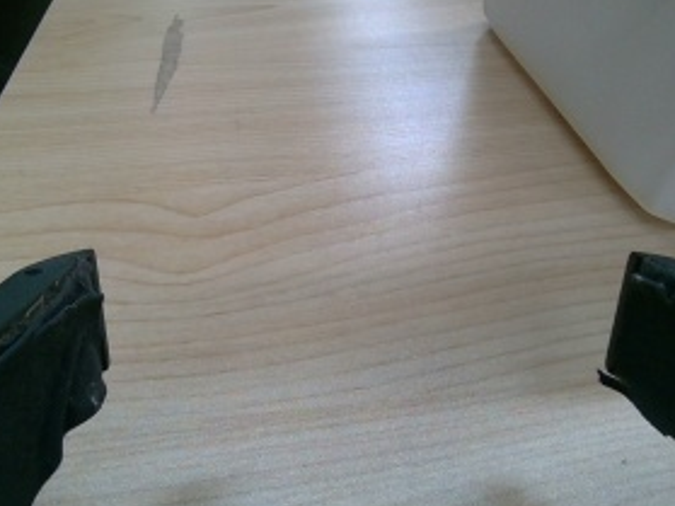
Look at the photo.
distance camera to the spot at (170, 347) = 13.7 centimetres
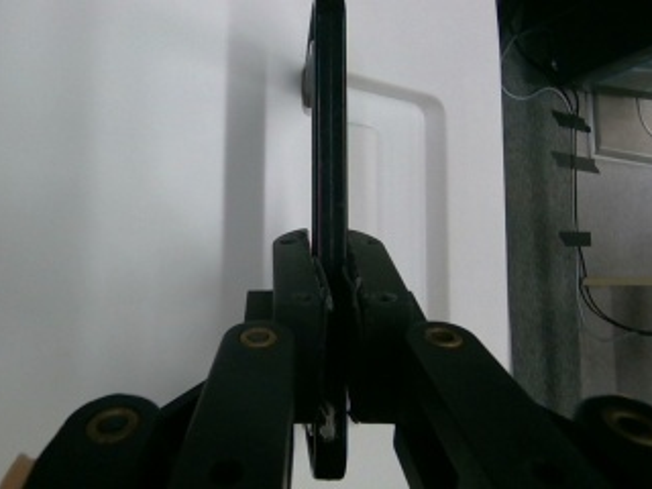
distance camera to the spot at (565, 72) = 136.8 centimetres
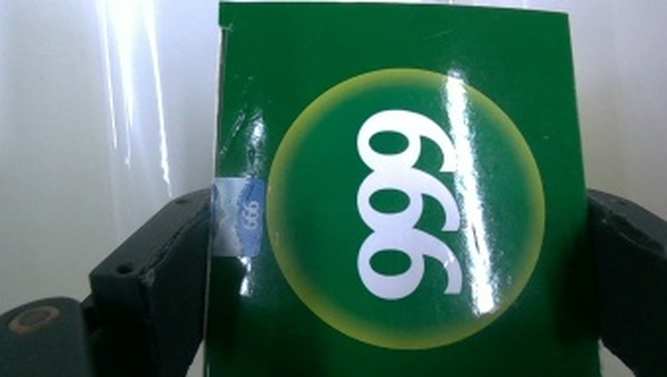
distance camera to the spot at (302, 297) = 8.3 centimetres
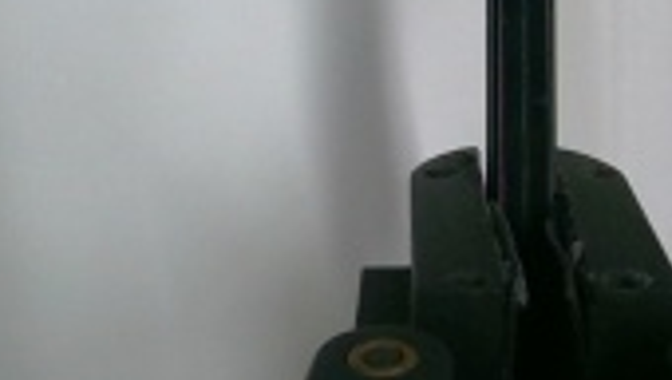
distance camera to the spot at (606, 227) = 8.6 centimetres
